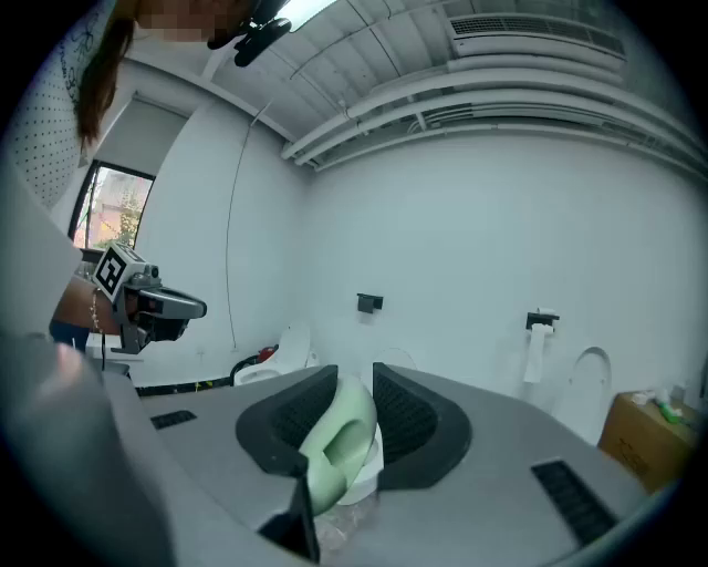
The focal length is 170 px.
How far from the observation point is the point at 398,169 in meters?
1.260

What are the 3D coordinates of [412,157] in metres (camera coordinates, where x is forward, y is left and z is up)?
(1.200, -0.481, 1.080)

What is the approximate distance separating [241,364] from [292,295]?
0.906 m

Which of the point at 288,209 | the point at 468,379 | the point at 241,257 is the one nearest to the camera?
the point at 468,379

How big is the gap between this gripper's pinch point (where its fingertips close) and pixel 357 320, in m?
1.252

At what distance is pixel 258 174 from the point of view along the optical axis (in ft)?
4.528

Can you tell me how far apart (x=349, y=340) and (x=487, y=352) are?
3.309ft

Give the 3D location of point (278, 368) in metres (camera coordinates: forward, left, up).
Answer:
(1.153, 0.602, -0.654)

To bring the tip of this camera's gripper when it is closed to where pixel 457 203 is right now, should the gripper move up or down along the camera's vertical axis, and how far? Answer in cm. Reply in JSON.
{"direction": "up", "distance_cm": 61.2}

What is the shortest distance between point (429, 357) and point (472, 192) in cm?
116.7

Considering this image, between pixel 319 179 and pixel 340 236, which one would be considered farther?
pixel 319 179

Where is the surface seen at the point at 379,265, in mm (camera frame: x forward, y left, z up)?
(1274, -185, 143)

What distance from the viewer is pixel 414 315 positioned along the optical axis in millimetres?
1096

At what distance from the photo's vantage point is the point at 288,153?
4.817ft

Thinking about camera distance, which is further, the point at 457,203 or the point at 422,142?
the point at 422,142

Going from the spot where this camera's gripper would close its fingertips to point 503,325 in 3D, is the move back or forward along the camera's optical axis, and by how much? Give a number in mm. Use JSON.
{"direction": "forward", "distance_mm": 679}

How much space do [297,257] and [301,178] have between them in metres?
0.984

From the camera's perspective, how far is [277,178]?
5.105 ft

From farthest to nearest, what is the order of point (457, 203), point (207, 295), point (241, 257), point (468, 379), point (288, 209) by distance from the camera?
point (288, 209) > point (241, 257) > point (207, 295) > point (457, 203) > point (468, 379)

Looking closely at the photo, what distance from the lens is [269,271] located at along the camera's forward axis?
1.612 meters

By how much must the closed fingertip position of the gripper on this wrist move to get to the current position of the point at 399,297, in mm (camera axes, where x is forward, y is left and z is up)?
(1061, -320, -43)

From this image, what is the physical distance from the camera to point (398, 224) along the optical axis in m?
1.220

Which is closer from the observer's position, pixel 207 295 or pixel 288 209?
pixel 207 295

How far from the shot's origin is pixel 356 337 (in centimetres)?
132.2

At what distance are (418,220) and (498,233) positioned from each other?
0.545 meters

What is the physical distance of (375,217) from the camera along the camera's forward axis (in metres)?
1.338

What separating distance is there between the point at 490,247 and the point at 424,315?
611 mm
